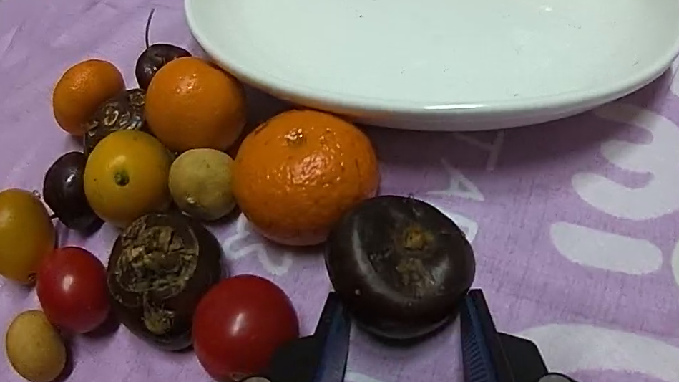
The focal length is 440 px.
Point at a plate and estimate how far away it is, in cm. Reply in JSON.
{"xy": [436, 27], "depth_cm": 19.6}
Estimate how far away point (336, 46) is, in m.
0.189
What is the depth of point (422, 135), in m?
0.164
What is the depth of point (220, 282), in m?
0.114
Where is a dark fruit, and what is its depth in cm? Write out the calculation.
Position in the image: (401, 263)
Opposite edges: (357, 206), (443, 324)
Span in pixels = sqrt((443 - 357)^2 + (324 - 206)^2) = 146 px
Actual span: about 3.8 cm
Depth = focal length * actual span / span in pixels = 440 * 3.8 / 146 = 11.5 cm
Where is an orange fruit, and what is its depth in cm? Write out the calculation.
Position in the image: (305, 166)
Opposite edges: (250, 220), (353, 126)
Span in pixels = sqrt((353 - 250)^2 + (220 - 126)^2) = 139 px
Actual span: about 4.2 cm
Depth = focal length * actual span / span in pixels = 440 * 4.2 / 139 = 13.3 cm
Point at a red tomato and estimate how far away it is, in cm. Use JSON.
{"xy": [245, 318], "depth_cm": 10.2}
